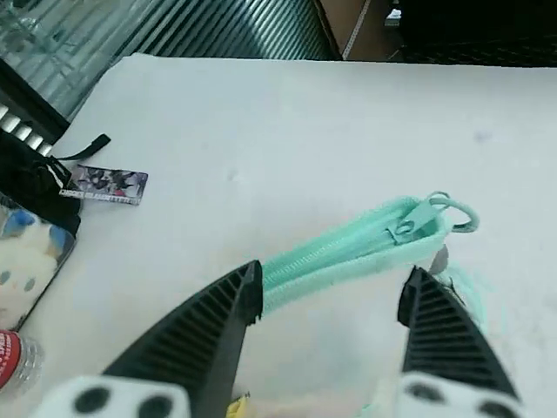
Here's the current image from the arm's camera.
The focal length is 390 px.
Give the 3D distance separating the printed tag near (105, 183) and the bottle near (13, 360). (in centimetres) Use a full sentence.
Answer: From the printed tag to the bottle it is 23.0 cm.
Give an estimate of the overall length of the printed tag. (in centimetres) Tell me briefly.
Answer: Physically, the printed tag is about 9.1 cm in length.
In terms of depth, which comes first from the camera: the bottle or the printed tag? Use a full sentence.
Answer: Comparing how far the bottle and the printed tag are from the camera, the nearer is the bottle.
